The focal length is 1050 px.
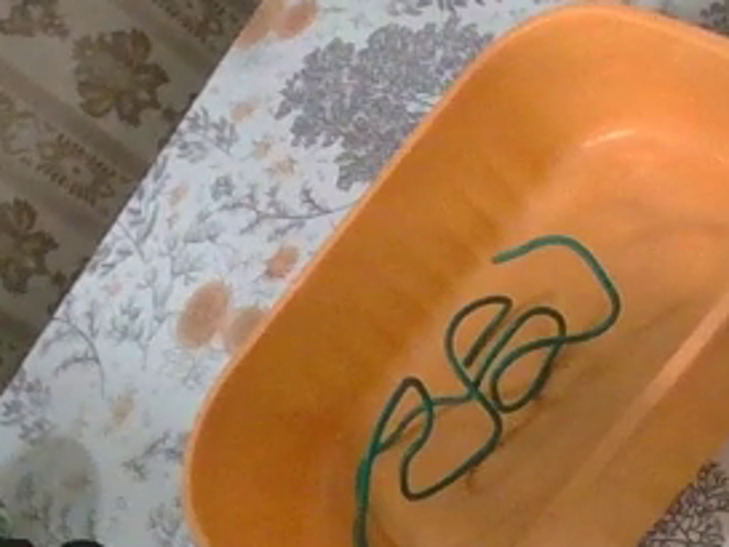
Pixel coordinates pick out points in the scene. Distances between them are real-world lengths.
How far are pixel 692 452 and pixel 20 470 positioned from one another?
41.8cm

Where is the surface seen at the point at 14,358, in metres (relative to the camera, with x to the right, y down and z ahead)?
(-0.245, 0.061, 0.740)

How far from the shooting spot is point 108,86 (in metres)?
0.727

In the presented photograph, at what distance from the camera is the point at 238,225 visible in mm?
575

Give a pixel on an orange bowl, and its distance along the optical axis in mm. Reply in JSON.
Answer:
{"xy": [340, 478], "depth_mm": 425}

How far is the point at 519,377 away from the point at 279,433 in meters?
0.100

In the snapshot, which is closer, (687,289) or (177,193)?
(687,289)

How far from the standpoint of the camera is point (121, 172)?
74.9 centimetres

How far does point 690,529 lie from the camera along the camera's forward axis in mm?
324

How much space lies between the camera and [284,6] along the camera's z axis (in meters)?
0.661

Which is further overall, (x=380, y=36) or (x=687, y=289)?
(x=380, y=36)

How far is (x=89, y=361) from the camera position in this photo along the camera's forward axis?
60.5 centimetres

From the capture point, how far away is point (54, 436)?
590 millimetres

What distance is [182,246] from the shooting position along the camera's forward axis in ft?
1.972

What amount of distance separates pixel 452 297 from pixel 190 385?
0.168m

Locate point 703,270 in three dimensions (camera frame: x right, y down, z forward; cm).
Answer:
(11.9, -0.1, 36.2)

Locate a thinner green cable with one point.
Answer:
[481,369]

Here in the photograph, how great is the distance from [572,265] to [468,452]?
83 mm

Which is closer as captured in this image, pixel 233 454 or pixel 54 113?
pixel 233 454
